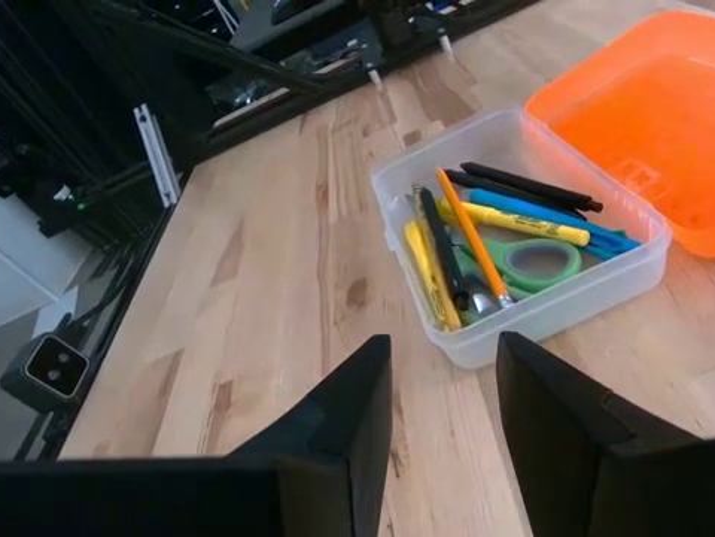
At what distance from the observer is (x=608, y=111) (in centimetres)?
36.4

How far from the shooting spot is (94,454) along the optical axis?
35.8 centimetres

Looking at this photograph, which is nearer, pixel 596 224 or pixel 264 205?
pixel 596 224

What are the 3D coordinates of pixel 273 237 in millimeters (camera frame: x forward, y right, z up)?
(476, -80, 30)

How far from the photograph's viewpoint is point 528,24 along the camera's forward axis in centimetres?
59.4

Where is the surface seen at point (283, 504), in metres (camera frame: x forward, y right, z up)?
(0.036, -0.005, -0.017)

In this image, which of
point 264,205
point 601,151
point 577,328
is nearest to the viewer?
point 577,328

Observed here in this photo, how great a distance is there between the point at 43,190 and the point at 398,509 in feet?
2.645

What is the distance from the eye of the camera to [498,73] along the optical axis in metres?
0.522

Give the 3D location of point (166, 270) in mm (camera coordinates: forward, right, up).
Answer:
(532, -204, -2)

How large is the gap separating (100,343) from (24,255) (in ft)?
10.264

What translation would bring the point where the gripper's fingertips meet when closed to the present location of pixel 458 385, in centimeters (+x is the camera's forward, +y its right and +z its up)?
(14.8, 3.5, -4.5)

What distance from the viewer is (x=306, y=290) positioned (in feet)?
1.271

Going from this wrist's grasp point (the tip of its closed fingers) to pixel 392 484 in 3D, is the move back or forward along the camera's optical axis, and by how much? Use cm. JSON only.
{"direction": "forward", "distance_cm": 12.5}

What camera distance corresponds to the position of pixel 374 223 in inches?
16.35

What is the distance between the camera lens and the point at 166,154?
2.341ft

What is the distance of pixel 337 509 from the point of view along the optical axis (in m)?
0.052

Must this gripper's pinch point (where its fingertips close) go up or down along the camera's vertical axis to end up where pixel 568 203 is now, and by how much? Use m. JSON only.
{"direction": "up", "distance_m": 0.060}

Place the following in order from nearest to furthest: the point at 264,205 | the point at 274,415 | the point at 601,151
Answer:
the point at 274,415 → the point at 601,151 → the point at 264,205

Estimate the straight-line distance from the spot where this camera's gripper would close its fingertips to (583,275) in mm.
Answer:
153

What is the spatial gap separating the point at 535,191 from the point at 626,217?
2.92 inches

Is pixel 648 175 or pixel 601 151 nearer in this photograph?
pixel 648 175

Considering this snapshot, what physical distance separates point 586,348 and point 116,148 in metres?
3.245

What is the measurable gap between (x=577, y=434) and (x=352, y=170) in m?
0.463

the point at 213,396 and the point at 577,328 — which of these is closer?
the point at 577,328

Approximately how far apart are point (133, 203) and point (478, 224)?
66.5 centimetres

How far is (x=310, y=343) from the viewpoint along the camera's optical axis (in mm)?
337
